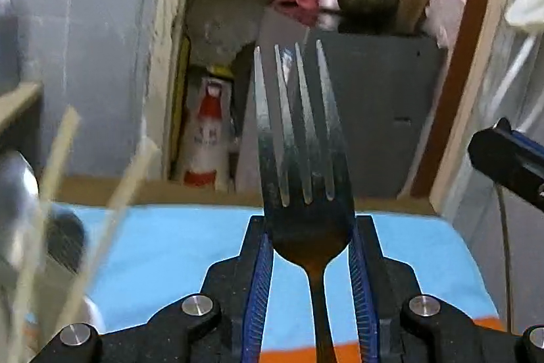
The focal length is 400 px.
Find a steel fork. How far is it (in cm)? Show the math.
Pixel: (310, 211)
Endpoints: (268, 234), (353, 224)
Span in the image = √((353 - 268)² + (234 - 224)²) = 86 px
Real span ≈ 2.5 cm
Distance from the camera = focal length · real span / span in the image = 400 · 2.5 / 86 = 11.6 cm
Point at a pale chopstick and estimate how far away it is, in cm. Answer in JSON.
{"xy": [91, 265], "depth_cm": 12.6}
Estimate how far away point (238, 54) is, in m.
1.723
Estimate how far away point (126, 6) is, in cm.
63.7
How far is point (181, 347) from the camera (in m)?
0.063
